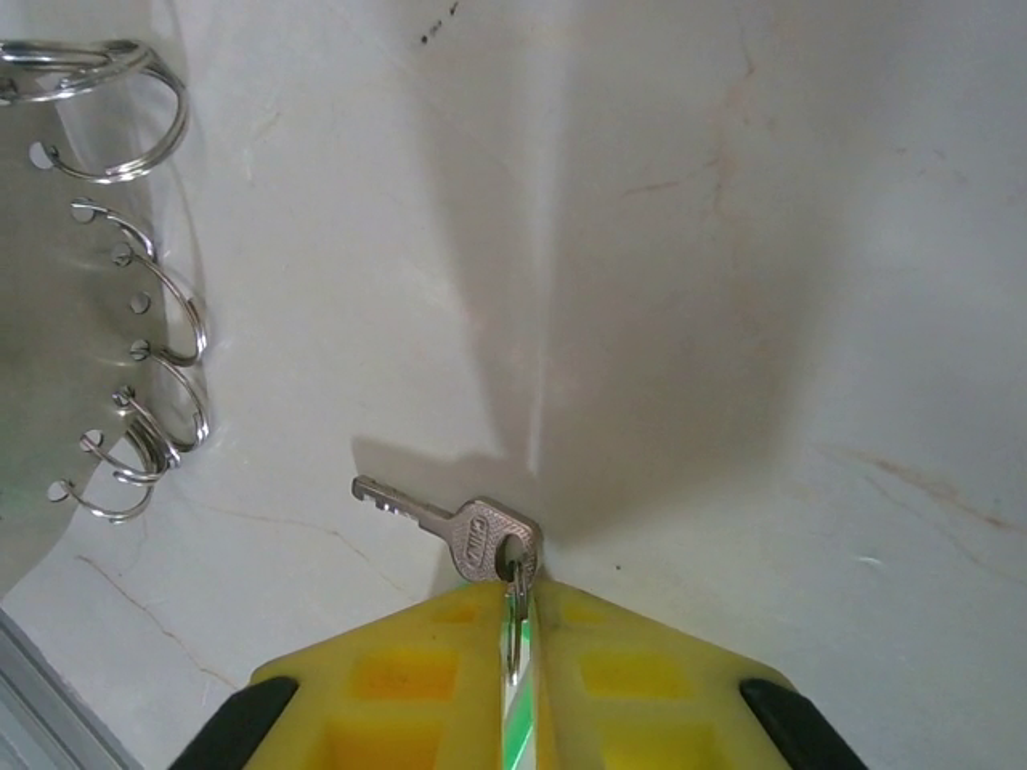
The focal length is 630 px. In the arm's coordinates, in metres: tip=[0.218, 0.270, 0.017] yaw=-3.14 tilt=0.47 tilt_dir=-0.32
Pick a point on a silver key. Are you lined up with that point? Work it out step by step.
Silver key: at (467, 526)
Spot straight below the gripper: (537, 586)
Gap right in the image ≈ -0.012 m
Gap up in the image ≈ 0.008 m
Image right, in the arm's axes = (cos(yaw), sin(yaw)) = (cos(-3.14), sin(-3.14)) = (-1.000, -0.002)
Image up, in the arm's axes = (-sin(yaw), cos(yaw)) = (0.002, -1.000)
Move = gap right × image right + gap up × image up = -0.012 × (-1.000, -0.002) + 0.008 × (0.002, -1.000) = (0.012, -0.008) m
Target = tip + move = (0.218, 0.270) + (0.012, -0.008) = (0.230, 0.262) m
Distance to move = √(0.012² + (-0.008)²) = 0.014 m
Lined up (within 0.02 m)? 0.014 < 0.02, so yes
